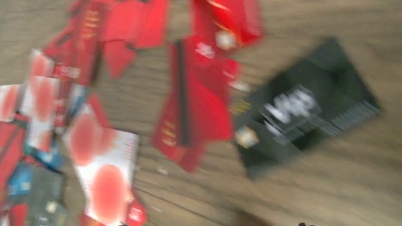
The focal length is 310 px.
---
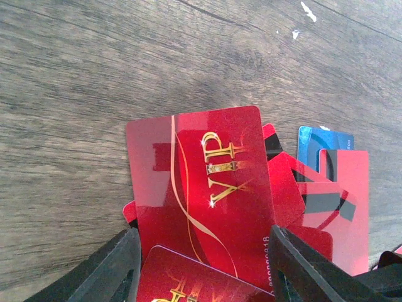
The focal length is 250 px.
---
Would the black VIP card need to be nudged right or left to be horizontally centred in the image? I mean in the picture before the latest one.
Left
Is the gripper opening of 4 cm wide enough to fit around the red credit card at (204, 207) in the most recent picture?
No
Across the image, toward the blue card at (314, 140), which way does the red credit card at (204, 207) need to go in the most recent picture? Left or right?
Right
